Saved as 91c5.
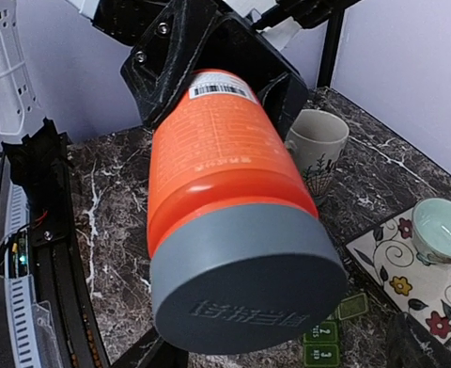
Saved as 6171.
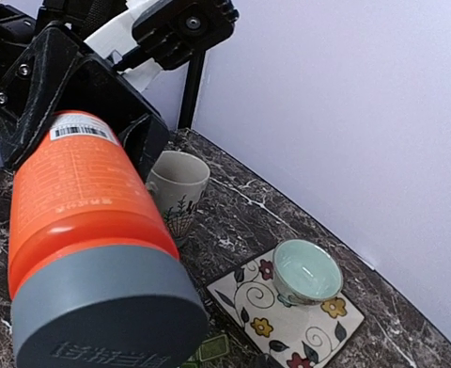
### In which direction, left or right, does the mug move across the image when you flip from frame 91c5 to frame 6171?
left

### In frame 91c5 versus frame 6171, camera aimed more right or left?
left

